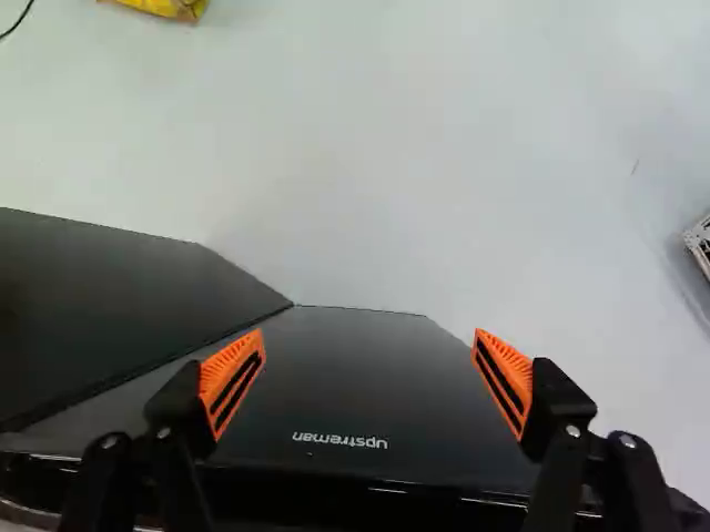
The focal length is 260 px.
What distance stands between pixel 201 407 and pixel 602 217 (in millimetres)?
1260

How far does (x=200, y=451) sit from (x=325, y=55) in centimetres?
118.7

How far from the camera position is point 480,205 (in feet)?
3.072

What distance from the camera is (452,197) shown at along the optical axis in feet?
3.072

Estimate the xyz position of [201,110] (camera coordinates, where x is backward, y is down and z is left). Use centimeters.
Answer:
(-93.5, -59.3, 58.4)

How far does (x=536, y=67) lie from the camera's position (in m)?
0.930

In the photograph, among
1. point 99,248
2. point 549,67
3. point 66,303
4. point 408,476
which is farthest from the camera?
point 549,67

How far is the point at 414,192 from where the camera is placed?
36.86 inches

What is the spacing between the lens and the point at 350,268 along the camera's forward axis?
3.077 ft

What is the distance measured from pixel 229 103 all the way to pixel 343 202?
53.8cm

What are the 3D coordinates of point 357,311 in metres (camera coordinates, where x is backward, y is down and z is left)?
(-0.863, 0.115, 0.024)

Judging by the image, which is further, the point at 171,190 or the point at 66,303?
the point at 171,190

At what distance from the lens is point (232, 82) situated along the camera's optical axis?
934 millimetres

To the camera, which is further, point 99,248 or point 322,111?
point 322,111

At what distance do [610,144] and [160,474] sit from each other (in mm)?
1381

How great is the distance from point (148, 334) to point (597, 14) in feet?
5.430

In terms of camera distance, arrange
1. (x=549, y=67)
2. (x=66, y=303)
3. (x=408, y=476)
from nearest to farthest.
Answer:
(x=408, y=476), (x=66, y=303), (x=549, y=67)

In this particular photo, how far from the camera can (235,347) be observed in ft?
0.497

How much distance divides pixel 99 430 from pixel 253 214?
2.798 feet

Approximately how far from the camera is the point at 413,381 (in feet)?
0.998

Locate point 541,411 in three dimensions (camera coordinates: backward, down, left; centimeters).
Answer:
(-11.2, 5.8, -7.5)

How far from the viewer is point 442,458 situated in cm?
17.9

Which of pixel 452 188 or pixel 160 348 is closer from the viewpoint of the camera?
pixel 160 348
